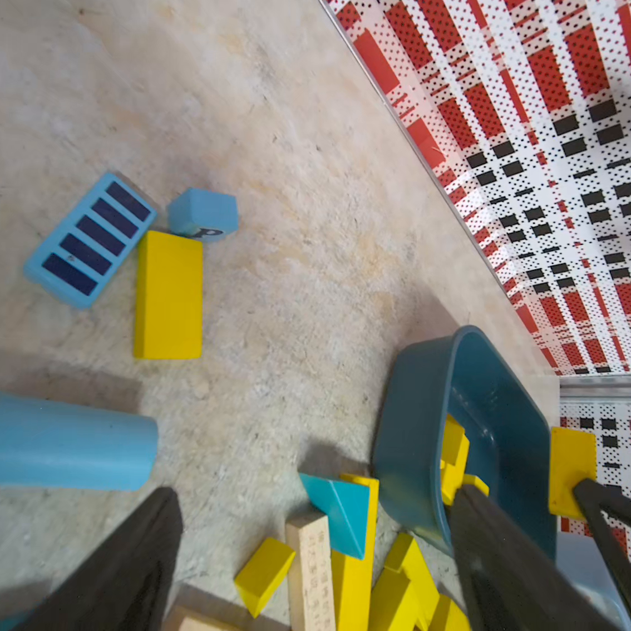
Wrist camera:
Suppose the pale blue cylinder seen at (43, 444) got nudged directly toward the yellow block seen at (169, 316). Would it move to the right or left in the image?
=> Right
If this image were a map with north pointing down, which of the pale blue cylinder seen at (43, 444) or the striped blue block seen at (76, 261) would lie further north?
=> The pale blue cylinder
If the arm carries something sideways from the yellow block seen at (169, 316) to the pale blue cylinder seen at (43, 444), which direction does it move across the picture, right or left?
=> Left
